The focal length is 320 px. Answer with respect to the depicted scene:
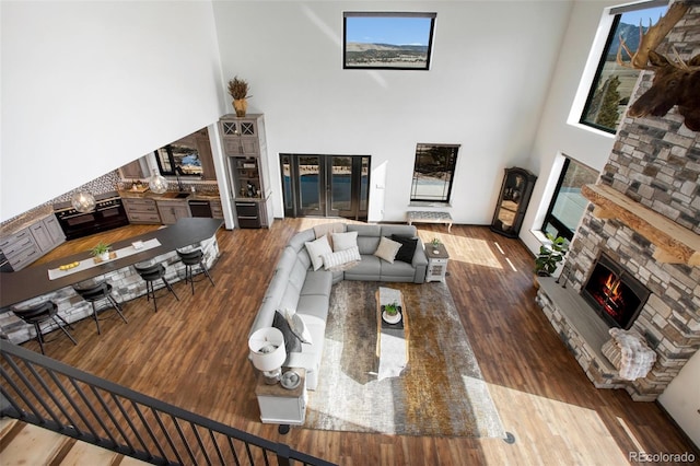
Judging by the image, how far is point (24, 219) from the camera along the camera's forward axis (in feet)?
22.5

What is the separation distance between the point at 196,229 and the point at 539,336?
251 inches

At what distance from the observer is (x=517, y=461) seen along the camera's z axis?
352 centimetres

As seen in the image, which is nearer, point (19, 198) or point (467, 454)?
point (19, 198)

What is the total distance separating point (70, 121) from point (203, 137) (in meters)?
4.47

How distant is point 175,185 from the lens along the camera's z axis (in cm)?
839

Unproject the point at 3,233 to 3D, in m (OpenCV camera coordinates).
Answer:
(-6.84, 0.01, 6.33)

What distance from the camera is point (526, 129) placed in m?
7.24

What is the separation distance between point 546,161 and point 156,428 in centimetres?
808

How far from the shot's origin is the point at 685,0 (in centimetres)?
325

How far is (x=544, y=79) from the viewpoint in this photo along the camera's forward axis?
6.77m

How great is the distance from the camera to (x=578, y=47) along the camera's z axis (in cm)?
595

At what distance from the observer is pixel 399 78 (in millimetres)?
6914

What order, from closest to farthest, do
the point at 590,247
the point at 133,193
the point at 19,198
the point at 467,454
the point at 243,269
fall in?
the point at 19,198, the point at 467,454, the point at 590,247, the point at 243,269, the point at 133,193

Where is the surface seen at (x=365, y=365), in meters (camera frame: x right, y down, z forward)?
(0.22, 1.88, 4.52)

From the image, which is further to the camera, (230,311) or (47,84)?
(230,311)

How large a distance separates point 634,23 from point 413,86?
11.9ft

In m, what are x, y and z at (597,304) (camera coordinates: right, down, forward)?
(3.68, 1.06, 4.76)

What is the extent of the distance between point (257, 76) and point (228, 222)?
3.46 meters

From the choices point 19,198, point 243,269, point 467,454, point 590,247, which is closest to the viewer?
point 19,198

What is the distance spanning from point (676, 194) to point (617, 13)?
3530 millimetres

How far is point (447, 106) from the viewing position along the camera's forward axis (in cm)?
712

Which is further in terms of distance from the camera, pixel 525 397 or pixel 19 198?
pixel 525 397
